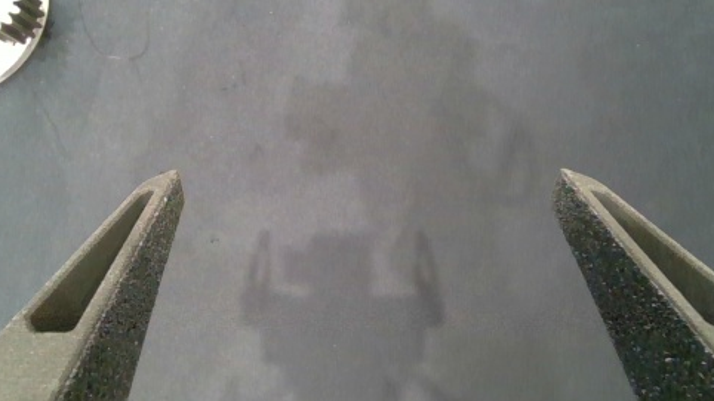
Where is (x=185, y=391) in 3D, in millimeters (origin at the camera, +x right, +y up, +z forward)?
(-115, -128, 312)

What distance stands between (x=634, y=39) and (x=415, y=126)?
0.542 feet

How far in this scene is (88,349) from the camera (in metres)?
0.07

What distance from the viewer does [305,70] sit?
0.33 meters

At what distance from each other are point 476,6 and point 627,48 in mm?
109

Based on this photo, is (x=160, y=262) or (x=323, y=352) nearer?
(x=160, y=262)

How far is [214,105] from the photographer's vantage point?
0.32m

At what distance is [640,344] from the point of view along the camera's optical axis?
9.4cm

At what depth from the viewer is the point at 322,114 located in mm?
329

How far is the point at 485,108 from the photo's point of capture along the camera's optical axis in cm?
33.7

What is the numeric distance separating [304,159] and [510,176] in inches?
5.55

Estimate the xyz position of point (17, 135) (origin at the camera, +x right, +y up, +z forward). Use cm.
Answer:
(-23.4, 4.5, 31.3)

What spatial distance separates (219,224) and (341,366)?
0.413ft

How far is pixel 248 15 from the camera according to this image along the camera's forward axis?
1.079 ft

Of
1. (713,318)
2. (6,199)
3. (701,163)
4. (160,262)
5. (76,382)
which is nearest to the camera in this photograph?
(76,382)

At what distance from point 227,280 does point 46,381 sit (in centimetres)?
26.0

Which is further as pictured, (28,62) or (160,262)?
(28,62)

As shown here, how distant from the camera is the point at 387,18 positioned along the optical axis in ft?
1.10

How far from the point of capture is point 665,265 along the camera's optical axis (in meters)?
0.10

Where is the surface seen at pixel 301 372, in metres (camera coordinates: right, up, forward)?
(-0.038, -0.115, 0.319)

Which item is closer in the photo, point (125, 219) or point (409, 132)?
point (125, 219)

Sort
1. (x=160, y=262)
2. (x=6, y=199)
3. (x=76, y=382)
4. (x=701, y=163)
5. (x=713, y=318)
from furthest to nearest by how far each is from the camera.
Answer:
(x=701, y=163)
(x=6, y=199)
(x=160, y=262)
(x=713, y=318)
(x=76, y=382)

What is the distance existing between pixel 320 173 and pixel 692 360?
0.863 ft
